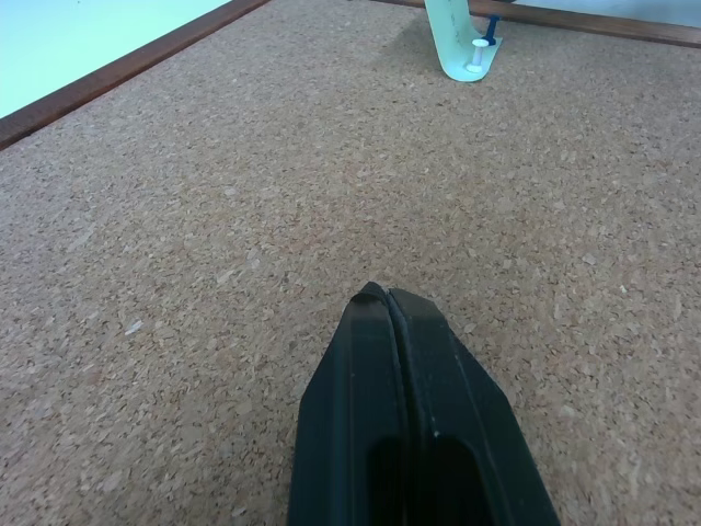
Question: What distance separates the raised note at (x=450, y=45) from the camera? I need it in inches. Leave out the unit.
Answer: 7.5

Question: I need to know which of point (x=516, y=341) and point (x=26, y=149) is farther from the camera.
Answer: point (x=26, y=149)

Question: how far between the white pushpin at (x=478, y=54) and the raised note at (x=450, y=45)
I need it in inches. Leave out the unit.
Answer: 0.5

Question: Measure point (x=495, y=283) to point (x=657, y=71), straight line. I need it in inches. Leave out the unit.
Answer: 5.8

Question: Which is the more distant of point (x=487, y=415) and the white pushpin at (x=478, y=54)?
Answer: white pushpin at (x=478, y=54)

Question: For the log: distance between point (x=487, y=415) and point (x=359, y=150)? I need it in inches. Leave out the unit.
Answer: 4.4

Question: From this vantage point, how far off is point (x=288, y=101)? I need it in inches. Leave out the unit.
Answer: 7.0

Question: What's the z-distance of point (x=657, y=71) from the camera? I need it in inches. Leave out the unit.
Answer: 7.2

